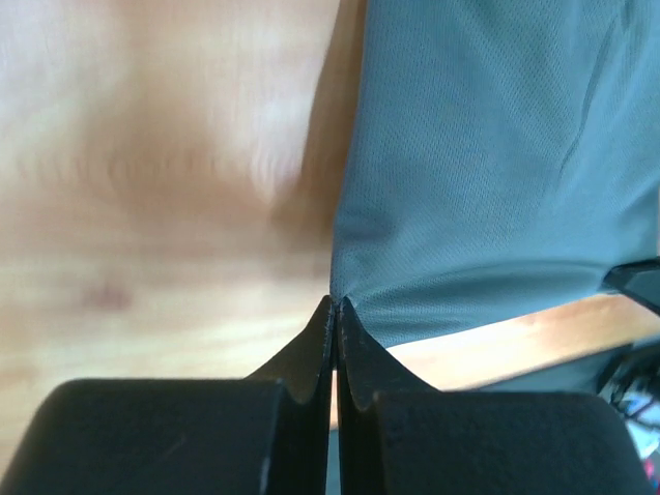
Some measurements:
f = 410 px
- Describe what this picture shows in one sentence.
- A black gripper is at the edge of a blue-grey cloth on a light wooden-looking surface, with another dark gripping tip at the cloth's right side and some blurry clutter in the lower right corner.
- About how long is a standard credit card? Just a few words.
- About 8.6 centimetres.
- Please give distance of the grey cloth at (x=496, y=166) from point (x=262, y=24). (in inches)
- ~4.4 in
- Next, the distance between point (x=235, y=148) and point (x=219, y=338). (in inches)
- I'd say 3.3 in.
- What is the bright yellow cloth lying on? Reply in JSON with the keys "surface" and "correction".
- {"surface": "a light wooden-looking surface", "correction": "The cloth is blue-grey, not bright yellow."}
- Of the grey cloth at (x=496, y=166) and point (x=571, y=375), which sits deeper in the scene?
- It's point (x=571, y=375).
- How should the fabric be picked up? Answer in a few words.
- Pinch an edge or corner and lift gently.
